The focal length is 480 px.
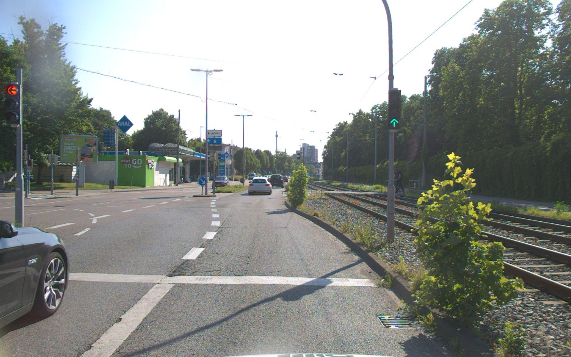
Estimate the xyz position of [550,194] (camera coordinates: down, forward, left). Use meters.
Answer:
(0.94, 25.41, -13.77)

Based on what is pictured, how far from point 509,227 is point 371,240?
21.0ft

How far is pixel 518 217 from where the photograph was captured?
18.2 meters

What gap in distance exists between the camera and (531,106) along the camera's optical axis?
34793 mm

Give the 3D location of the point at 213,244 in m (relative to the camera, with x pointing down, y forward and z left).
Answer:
(1.49, 10.90, 1.75)

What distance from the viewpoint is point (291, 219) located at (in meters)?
17.3

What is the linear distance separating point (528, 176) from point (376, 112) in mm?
45400

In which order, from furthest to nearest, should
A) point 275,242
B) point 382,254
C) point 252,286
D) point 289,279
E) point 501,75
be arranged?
point 501,75, point 275,242, point 382,254, point 289,279, point 252,286

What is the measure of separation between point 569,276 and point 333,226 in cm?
689

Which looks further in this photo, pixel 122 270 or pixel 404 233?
pixel 404 233

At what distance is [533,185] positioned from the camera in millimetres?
27127

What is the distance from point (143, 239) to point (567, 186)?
21.4 m

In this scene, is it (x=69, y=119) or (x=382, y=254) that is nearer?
(x=382, y=254)

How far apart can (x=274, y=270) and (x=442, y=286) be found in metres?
3.44

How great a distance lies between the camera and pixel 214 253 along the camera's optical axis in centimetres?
959

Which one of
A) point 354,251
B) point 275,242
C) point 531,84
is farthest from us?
point 531,84

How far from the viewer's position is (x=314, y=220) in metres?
16.4

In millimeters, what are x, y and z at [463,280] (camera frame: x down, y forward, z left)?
(937, 4486, -1620)

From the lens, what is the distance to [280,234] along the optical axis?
12.9 meters

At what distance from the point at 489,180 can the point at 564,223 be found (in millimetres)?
18392

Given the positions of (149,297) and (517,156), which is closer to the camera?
(149,297)

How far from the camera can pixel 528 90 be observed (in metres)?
34.9

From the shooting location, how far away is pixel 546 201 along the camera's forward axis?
25.4m
